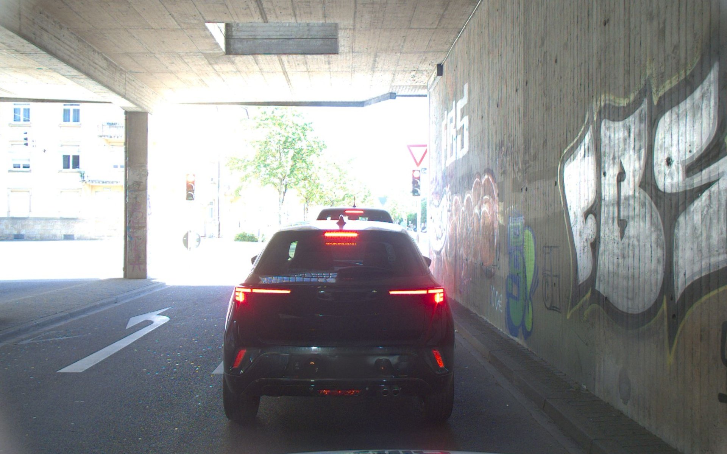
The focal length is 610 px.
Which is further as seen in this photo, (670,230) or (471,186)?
(471,186)

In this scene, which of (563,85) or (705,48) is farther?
(563,85)

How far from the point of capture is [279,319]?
14.3 feet

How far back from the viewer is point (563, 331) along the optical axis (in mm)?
6226

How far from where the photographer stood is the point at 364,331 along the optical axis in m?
4.23

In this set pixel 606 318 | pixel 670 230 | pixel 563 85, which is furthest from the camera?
pixel 563 85

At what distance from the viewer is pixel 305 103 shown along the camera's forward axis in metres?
17.6

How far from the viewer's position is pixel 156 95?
16.0m

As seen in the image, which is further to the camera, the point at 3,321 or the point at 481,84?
the point at 481,84

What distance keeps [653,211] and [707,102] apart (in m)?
0.92

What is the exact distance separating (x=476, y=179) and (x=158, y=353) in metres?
5.74

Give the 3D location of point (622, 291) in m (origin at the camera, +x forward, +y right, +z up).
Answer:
(4.90, 2.03, -0.52)

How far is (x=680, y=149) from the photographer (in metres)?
4.04

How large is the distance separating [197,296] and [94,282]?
14.2ft

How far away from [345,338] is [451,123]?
9.11m

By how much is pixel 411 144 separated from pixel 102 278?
32.5 feet

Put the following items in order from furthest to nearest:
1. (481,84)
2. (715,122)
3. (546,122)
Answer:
(481,84) → (546,122) → (715,122)

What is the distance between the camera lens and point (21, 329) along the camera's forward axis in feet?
26.7

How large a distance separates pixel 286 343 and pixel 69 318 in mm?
6585

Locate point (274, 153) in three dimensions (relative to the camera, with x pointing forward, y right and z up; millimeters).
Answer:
(57525, -8945, 6319)

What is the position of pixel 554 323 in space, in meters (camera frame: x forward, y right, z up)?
(6.44, 1.95, -1.01)

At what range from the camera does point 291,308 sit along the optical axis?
431 cm

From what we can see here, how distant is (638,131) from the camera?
465 cm
